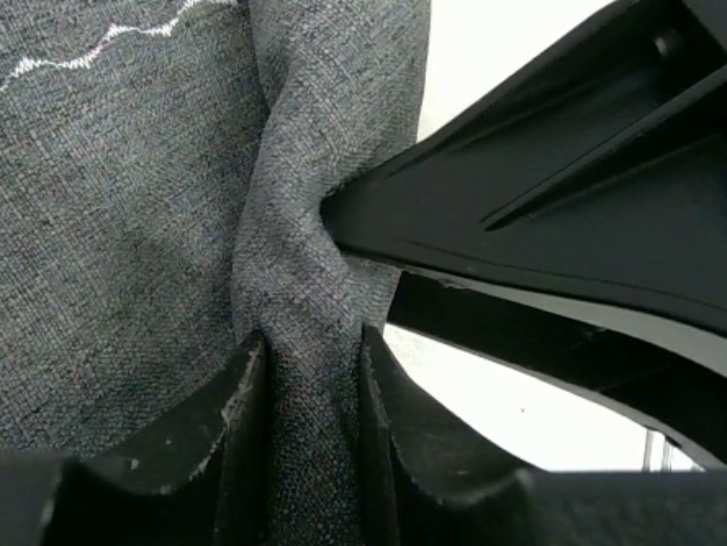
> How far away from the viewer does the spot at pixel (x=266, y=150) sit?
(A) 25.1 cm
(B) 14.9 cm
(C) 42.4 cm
B
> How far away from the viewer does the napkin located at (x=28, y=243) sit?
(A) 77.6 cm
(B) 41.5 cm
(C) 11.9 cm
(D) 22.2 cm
C
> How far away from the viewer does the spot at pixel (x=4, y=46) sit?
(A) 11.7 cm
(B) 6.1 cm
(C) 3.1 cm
A
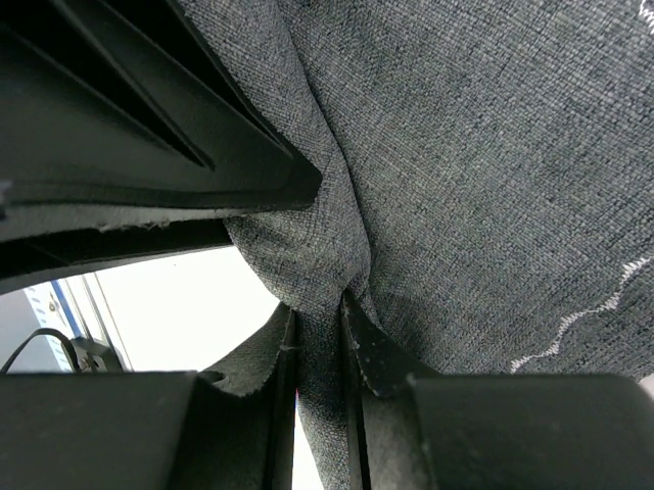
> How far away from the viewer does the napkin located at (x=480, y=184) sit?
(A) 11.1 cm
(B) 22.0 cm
A
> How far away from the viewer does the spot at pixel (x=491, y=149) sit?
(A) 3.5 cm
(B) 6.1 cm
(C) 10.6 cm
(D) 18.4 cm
C
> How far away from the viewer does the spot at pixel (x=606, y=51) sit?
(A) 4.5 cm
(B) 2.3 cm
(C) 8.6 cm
C
